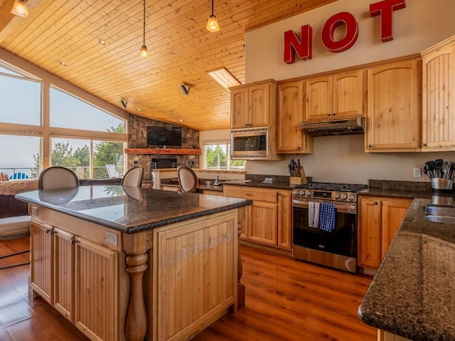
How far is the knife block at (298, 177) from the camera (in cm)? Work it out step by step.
Endpoints: (301, 166), (301, 184)
Physical size ≈ 24.6 cm
Apparent size = 184 - 166 = 18 px
Focal length ≈ 270 px
Distance = focal length * physical size / apparent size = 270 * 24.6 / 18 = 369.0 cm
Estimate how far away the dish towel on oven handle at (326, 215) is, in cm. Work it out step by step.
Endpoints: (328, 202), (326, 231)
Physical size ≈ 33.2 cm
Apparent size = sqrt((328 - 326)^2 + (231 - 202)^2) = 29 px
Distance = focal length * physical size / apparent size = 270 * 33.2 / 29 = 309.1 cm
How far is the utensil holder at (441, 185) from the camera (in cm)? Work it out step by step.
Endpoints: (430, 184), (453, 185)
Physical size ≈ 23.3 cm
Apparent size = sqrt((453 - 430)^2 + (185 - 184)^2) = 23 px
Distance = focal length * physical size / apparent size = 270 * 23.3 / 23 = 273.5 cm
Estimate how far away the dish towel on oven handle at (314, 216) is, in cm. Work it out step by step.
Endpoints: (314, 201), (312, 227)
Physical size ≈ 30.4 cm
Apparent size = sqrt((314 - 312)^2 + (227 - 201)^2) = 26 px
Distance = focal length * physical size / apparent size = 270 * 30.4 / 26 = 315.7 cm
